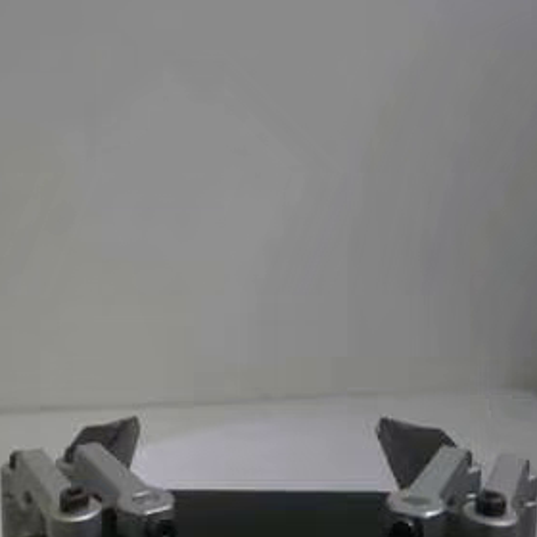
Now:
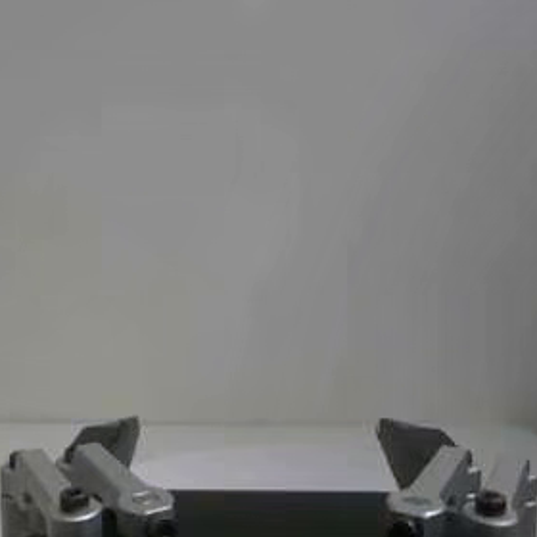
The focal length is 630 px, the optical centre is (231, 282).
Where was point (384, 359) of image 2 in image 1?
[384, 331]
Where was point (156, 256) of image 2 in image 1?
[157, 243]
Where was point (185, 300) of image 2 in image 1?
[188, 284]
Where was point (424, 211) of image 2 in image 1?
[416, 185]
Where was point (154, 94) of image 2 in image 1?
[146, 86]
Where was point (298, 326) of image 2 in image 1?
[299, 304]
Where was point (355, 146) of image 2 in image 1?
[346, 125]
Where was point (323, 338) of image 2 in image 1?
[324, 314]
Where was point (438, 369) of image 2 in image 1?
[437, 337]
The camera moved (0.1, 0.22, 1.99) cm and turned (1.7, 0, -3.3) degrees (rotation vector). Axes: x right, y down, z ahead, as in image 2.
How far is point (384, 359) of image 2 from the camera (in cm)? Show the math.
In image 1: (384, 331)
Lens distortion: small
Without the rotation = (384, 331) rotated by (-1.7, 0, 3.3) degrees = (381, 359)
Shift in x = 381 - 384 = -3 px, too small to triangulate
Depth ≈ 68.0 cm
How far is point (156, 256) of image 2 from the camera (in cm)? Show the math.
In image 1: (157, 243)
Lens distortion: small
Without the rotation = (157, 243) rotated by (-1.7, 0, 3.3) degrees = (159, 258)
Shift in x = 159 - 156 = 3 px, too small to triangulate
Depth ≈ 67.0 cm
